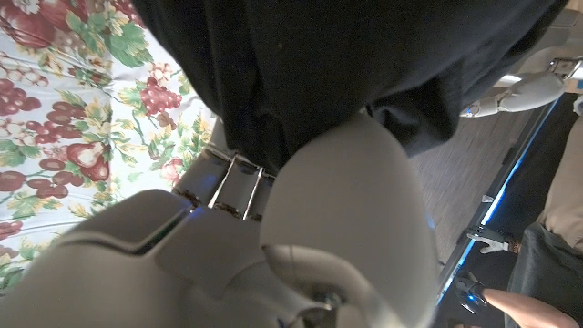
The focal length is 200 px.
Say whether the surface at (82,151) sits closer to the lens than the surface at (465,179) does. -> Yes
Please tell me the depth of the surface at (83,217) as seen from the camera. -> 48.7 centimetres
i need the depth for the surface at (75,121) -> 42.3 centimetres
